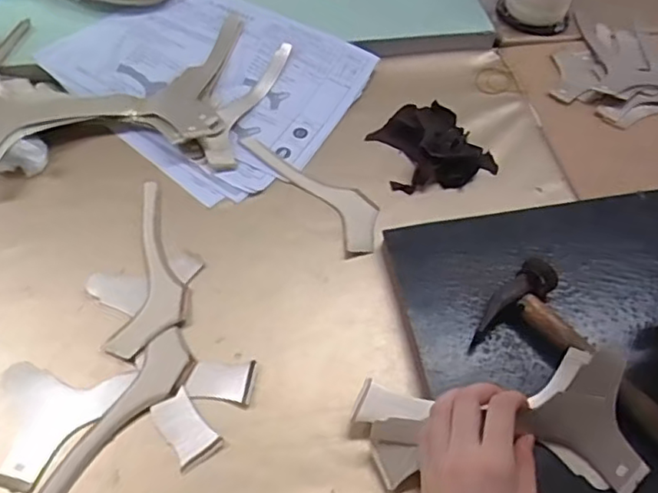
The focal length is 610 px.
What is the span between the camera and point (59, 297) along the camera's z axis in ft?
1.750

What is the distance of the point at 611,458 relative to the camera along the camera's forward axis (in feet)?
1.416

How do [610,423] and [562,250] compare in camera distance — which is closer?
[610,423]

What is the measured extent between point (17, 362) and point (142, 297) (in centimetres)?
10.5

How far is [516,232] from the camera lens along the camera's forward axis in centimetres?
55.4

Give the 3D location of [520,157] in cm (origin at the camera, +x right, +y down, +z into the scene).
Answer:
(20.3, -9.4, 63.6)

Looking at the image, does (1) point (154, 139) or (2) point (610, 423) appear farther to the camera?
(1) point (154, 139)

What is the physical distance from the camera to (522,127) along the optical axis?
0.666 m

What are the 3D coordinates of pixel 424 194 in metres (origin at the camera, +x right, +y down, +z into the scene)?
(0.097, -0.053, 0.609)

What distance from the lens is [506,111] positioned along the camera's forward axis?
0.682 m

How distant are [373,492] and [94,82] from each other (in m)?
0.508

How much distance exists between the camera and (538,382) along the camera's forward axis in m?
0.475

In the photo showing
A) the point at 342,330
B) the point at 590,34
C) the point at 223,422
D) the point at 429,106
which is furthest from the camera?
the point at 590,34

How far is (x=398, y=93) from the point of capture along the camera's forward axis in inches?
26.83

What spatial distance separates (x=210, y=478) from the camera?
0.454 m

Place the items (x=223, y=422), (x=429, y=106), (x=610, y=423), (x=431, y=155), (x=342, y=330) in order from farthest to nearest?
(x=429, y=106) → (x=431, y=155) → (x=342, y=330) → (x=223, y=422) → (x=610, y=423)

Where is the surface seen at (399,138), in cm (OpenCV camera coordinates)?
(7.5, -11.5, 64.3)

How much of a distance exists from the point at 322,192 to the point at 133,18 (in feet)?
1.043

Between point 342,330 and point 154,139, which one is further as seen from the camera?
point 154,139

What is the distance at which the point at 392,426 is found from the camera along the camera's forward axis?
1.482 ft

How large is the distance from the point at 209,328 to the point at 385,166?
24.9 cm

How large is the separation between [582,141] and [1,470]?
617mm

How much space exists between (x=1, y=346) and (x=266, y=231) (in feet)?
0.777
